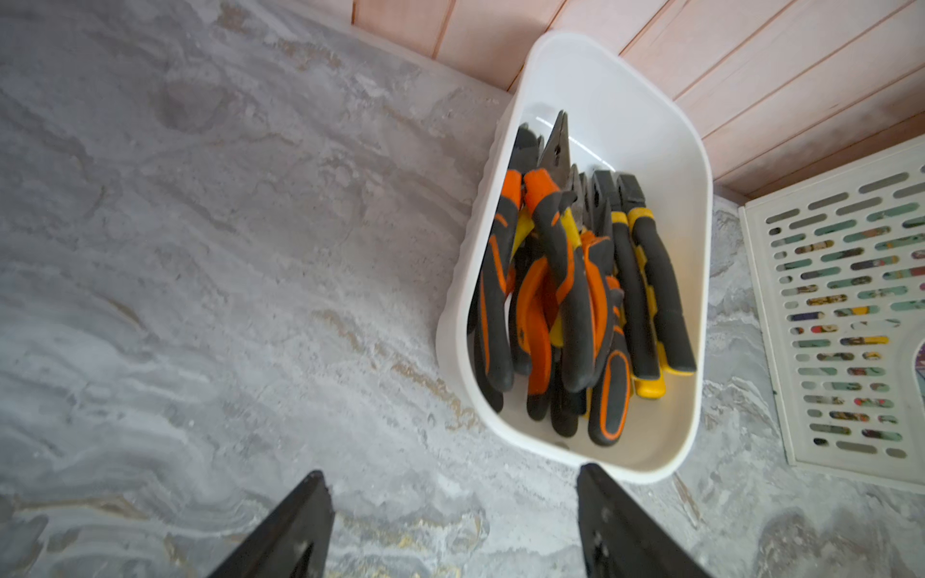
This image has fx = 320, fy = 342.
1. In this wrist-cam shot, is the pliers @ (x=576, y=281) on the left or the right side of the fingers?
Right
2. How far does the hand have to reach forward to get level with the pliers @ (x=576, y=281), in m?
0.09 m
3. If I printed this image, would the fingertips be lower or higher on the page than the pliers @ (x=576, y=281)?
Lower
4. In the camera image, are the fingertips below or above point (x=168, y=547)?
Above
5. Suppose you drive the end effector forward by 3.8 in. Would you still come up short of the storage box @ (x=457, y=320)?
Nope
